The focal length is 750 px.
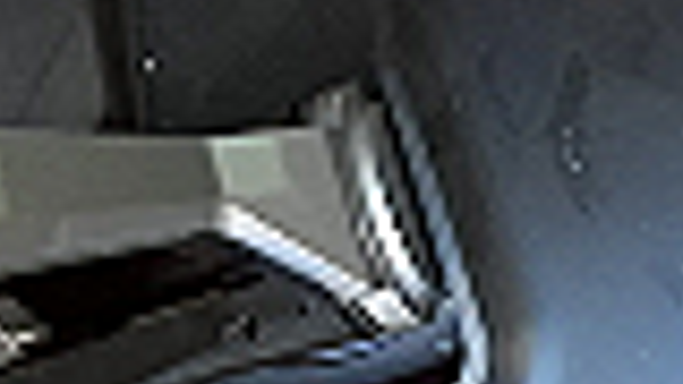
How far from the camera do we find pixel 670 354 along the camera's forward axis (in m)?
0.360

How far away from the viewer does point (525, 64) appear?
1.295ft

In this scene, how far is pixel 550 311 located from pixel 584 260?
0.032 metres

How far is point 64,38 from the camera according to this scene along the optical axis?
51.2 cm

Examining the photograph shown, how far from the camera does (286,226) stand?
0.933 ft

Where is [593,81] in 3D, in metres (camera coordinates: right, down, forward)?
(0.131, -0.058, 0.381)

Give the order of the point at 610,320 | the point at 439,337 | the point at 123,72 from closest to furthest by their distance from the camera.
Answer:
the point at 610,320 < the point at 439,337 < the point at 123,72

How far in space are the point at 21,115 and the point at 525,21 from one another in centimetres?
34.4

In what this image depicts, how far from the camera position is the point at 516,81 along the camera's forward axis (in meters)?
0.396

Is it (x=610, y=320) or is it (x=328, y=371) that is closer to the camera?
(x=610, y=320)

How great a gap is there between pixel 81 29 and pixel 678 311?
0.408 m

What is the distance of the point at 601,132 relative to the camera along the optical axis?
0.377 m

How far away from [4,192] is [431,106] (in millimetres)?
276

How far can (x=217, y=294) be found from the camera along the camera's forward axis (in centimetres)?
27.2

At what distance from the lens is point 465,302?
37.0 centimetres

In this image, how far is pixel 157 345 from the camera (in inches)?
8.85

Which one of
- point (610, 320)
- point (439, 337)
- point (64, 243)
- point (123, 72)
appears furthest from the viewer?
point (123, 72)

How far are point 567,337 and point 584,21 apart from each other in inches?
6.46

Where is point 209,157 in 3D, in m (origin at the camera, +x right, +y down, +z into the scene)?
(-0.045, -0.012, 0.257)

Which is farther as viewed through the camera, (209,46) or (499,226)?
(209,46)

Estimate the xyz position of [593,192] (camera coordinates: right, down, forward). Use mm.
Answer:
(129, 0, 377)

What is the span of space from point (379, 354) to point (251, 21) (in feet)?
0.752
